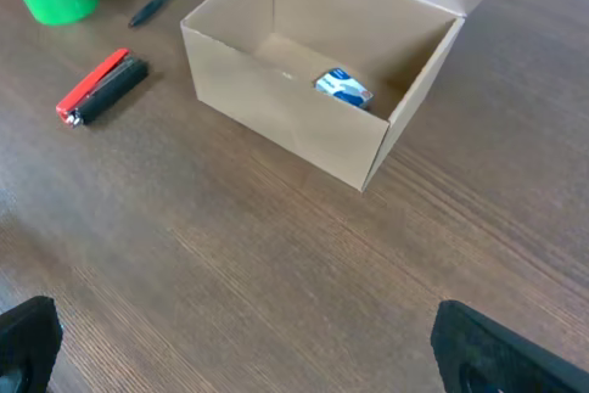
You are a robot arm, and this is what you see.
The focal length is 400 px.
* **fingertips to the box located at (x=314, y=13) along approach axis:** 14.5 in
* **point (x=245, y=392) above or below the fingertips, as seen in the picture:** below
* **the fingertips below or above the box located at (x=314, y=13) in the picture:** below
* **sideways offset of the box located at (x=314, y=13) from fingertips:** right 2.6 in
